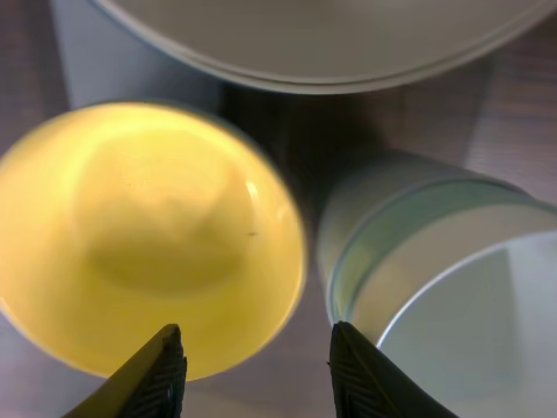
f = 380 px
Of pixel (374, 362) and pixel (95, 64), the more remote from the camera is pixel (95, 64).
Measured from the camera, the closer of pixel (429, 151) and pixel (74, 62) is pixel (74, 62).
The range from the camera to pixel (62, 48) is 169 mm.
The Euclidean distance from pixel (345, 355) to pixel (95, 64) measures 168 mm.
Out of pixel (345, 355) and pixel (121, 130), the one further from the camera is pixel (121, 130).
Pixel (62, 48) lies at a distance from pixel (74, 62) of about 8 mm.
Pixel (121, 130) and pixel (374, 362) sit about 148 mm from each other.
